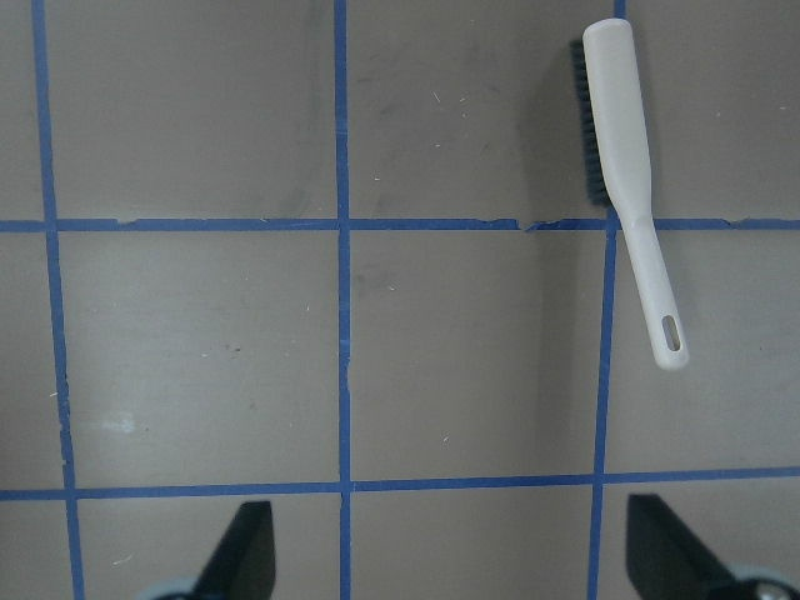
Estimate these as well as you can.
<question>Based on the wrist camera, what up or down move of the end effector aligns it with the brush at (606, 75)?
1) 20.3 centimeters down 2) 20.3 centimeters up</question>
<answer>2) 20.3 centimeters up</answer>
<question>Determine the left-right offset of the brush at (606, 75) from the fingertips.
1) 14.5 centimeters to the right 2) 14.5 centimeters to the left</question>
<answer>1) 14.5 centimeters to the right</answer>
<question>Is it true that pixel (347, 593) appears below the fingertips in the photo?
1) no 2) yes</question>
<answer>2) yes</answer>
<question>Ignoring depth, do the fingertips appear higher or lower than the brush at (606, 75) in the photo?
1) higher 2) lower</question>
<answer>2) lower</answer>
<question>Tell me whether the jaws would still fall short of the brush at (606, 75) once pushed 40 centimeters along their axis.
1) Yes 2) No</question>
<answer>2) No</answer>
